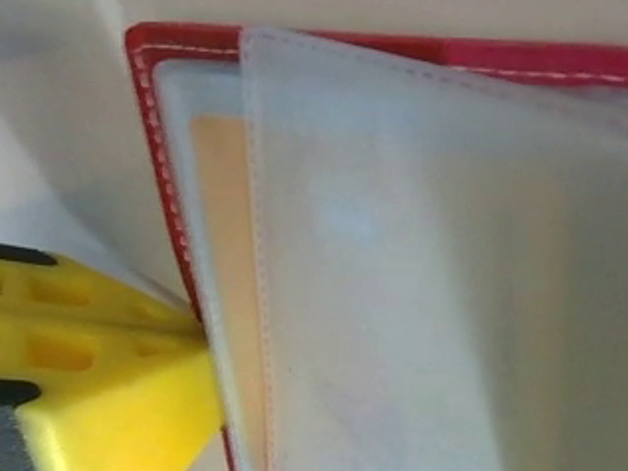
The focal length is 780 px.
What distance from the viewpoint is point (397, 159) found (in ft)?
0.314

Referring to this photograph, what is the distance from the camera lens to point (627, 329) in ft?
0.265

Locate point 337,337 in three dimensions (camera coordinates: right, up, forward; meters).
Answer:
(0.004, -0.015, 0.117)

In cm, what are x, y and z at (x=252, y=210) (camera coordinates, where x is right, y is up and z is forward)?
(-0.9, 0.4, 11.8)

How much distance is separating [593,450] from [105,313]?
0.085 meters

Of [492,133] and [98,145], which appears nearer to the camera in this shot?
[492,133]

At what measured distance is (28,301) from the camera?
13.5 cm

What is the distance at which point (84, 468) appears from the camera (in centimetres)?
11.4

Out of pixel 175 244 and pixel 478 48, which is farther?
pixel 175 244

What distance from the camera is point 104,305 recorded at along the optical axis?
0.457 feet

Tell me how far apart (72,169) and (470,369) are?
99mm

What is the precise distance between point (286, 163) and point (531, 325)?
0.040 meters

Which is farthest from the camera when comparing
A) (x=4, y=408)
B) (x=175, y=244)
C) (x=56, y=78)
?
(x=56, y=78)

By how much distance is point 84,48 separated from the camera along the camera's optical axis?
0.473 ft

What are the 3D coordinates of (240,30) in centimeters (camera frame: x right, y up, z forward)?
(-0.9, 2.7, 10.6)

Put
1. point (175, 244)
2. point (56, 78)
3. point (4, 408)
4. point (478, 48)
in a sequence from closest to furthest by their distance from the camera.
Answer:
point (478, 48), point (4, 408), point (175, 244), point (56, 78)

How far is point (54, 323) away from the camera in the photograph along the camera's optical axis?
128mm

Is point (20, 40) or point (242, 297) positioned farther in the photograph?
point (20, 40)

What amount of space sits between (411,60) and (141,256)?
0.275 feet

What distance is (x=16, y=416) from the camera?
4.24 inches

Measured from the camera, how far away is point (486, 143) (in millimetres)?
85
